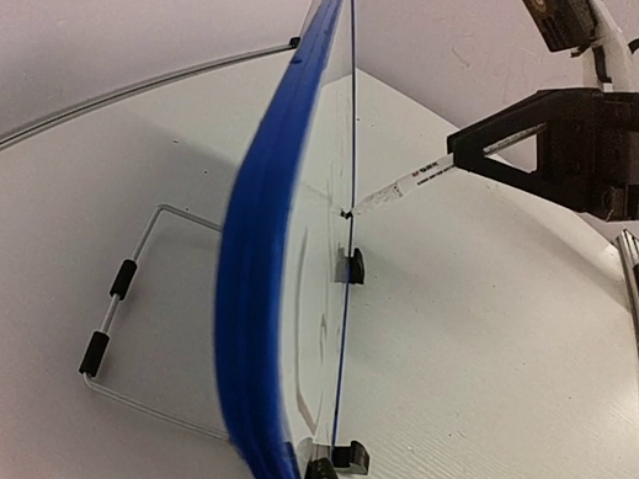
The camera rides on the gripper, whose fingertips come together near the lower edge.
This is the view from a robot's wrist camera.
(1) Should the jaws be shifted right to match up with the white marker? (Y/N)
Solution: Y
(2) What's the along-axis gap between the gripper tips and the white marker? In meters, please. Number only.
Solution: 0.154
